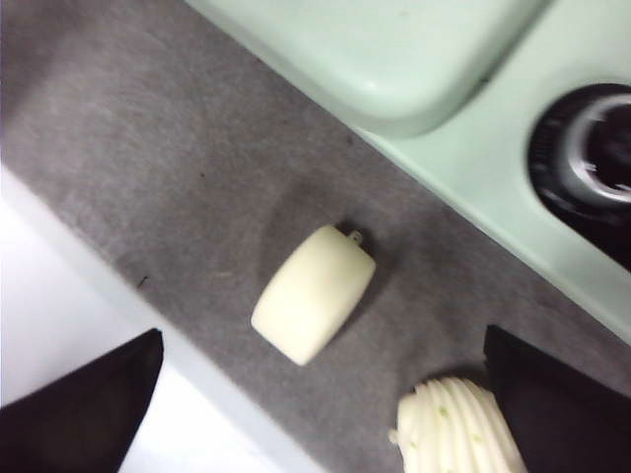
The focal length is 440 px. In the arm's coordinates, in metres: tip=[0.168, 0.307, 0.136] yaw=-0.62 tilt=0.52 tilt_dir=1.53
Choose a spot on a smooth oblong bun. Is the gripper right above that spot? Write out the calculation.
Smooth oblong bun: pixel (313, 292)
Spot straight below the gripper: (387, 306)
Error right in the image ≈ -0.025 m
Error up in the image ≈ 0.009 m
Image right, in the arm's axes = (cos(yaw), sin(yaw)) = (cos(-0.62), sin(-0.62)) = (0.814, -0.581)
Image up, in the arm's axes = (-sin(yaw), cos(yaw)) = (0.581, 0.814)
Move = error right · image right + error up · image up = -0.025 · (0.814, -0.581) + 0.009 · (0.581, 0.814) = (-0.015, 0.022) m
Target = tip + move = (0.168, 0.307) + (-0.015, 0.022) = (0.153, 0.329) m
Length of the move = √((-0.015)² + 0.022²) = 0.027 m
Lined up (within 0.02 m)? 0.027 ≥ 0.02, so no
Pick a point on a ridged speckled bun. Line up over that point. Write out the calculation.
Ridged speckled bun: pixel (455, 428)
Spot straight below the gripper: (387, 306)
Error right in the image ≈ 0.034 m
Error up in the image ≈ -0.047 m
Image right, in the arm's axes = (cos(yaw), sin(yaw)) = (cos(-0.62), sin(-0.62)) = (0.814, -0.581)
Image up, in the arm's axes = (-sin(yaw), cos(yaw)) = (0.581, 0.814)
Move = error right · image right + error up · image up = 0.034 · (0.814, -0.581) + (-0.047) · (0.581, 0.814) = (0.000, -0.058) m
Target = tip + move = (0.168, 0.307) + (0.000, -0.058) = (0.168, 0.249) m
Length of the move = √(0.000² + (-0.058)²) = 0.058 m
Lined up already (within 0.02 m)? 0.058 ≥ 0.02, so no
